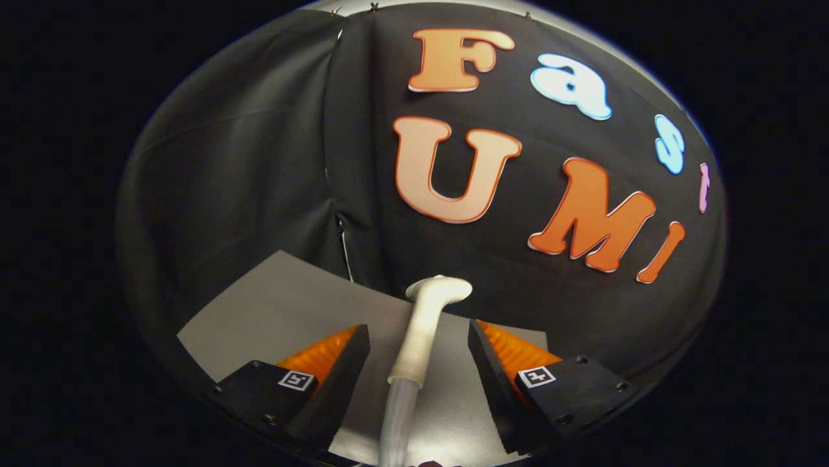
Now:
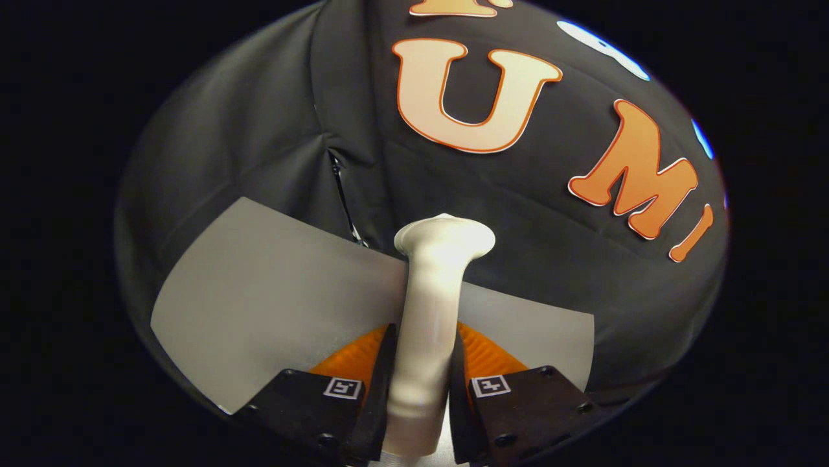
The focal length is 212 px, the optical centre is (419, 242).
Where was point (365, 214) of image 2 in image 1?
[362, 269]
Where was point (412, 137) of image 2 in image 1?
[406, 209]
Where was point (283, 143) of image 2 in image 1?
[300, 203]
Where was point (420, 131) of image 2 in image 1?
[413, 205]
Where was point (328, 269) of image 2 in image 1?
[360, 304]
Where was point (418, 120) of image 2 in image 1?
[412, 196]
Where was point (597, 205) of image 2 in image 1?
[555, 253]
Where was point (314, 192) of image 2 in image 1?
[321, 248]
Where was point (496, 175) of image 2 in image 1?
[470, 238]
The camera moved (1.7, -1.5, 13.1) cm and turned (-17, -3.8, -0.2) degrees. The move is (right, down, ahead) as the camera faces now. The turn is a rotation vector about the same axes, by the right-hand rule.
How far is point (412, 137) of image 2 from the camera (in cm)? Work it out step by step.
In image 1: (406, 209)
Lens distortion: too large to triangulate
Depth ~ 44.0 cm
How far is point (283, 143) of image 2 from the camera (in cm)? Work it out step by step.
In image 1: (300, 203)
Lens distortion: too large to triangulate
Depth ~ 41.2 cm
